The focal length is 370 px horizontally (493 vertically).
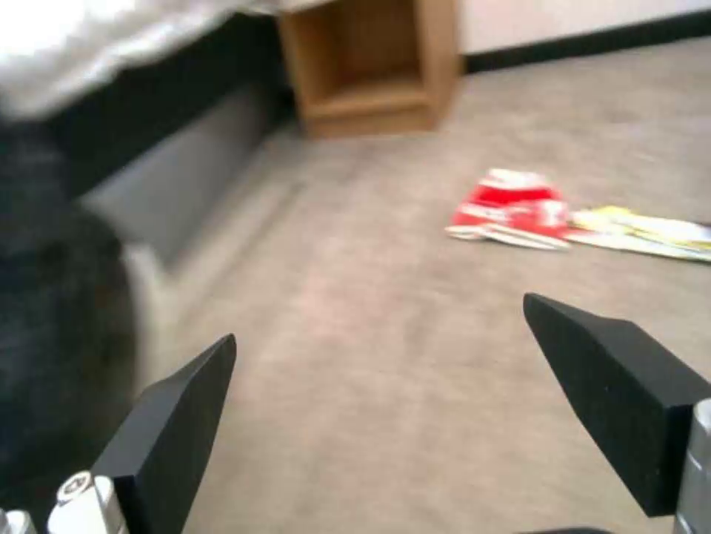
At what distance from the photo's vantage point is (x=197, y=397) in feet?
0.337

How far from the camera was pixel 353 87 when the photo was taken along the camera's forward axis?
1.102m

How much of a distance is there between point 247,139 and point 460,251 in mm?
774

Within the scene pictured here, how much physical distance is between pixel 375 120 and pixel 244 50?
369mm

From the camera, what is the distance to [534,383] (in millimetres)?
394

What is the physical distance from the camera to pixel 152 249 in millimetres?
752

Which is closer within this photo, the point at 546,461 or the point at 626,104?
the point at 546,461

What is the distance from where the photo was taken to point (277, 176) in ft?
3.173

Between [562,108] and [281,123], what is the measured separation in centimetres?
85.8

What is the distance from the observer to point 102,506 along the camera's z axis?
6.8cm

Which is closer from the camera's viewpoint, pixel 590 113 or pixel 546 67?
pixel 590 113

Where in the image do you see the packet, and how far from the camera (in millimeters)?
[512,211], 561 millimeters

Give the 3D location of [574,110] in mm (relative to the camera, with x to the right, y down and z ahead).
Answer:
(476, -248, 783)

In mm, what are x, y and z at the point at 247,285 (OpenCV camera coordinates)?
(-196, 31, 666)

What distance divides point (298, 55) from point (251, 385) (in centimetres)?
74.2

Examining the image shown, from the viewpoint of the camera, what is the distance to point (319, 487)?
0.379 meters

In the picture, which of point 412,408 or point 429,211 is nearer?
point 412,408

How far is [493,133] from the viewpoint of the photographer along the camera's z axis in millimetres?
806
